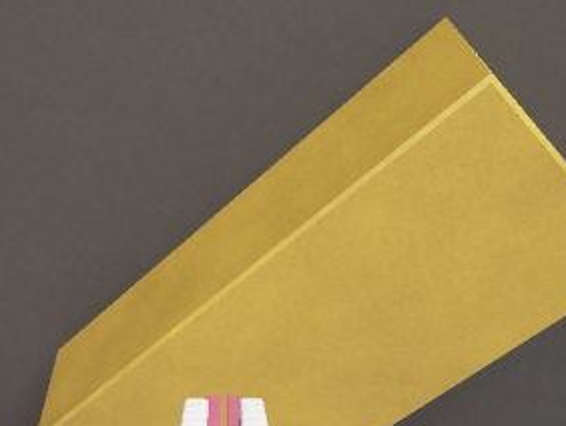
Depth of the surface at column 139, row 254 from the viewer, in millimeters? Use a full sentence.

The surface at column 139, row 254 is at a depth of 198 millimeters.

What's the depth of the surface at column 209, row 63 in this frame, in millimeters? Use a full sentence.

The picture puts the surface at column 209, row 63 at a depth of 173 millimeters.

How far is the block @ column 344, row 282 from me, looking through this camera, in millimeters? Use a full sentence.

The picture puts the block @ column 344, row 282 at a depth of 164 millimeters.

Depth reading at the surface at column 119, row 83, in millimeters? Use a full sentence.

The z-distance from the camera to the surface at column 119, row 83 is 173 millimeters.

In three-dimensional space, how far apart are the surface at column 340, row 298 and the block @ column 344, row 282, in millimeters? Reply in plain English.

Straight-line distance, the surface at column 340, row 298 to the block @ column 344, row 282: 4 millimeters.

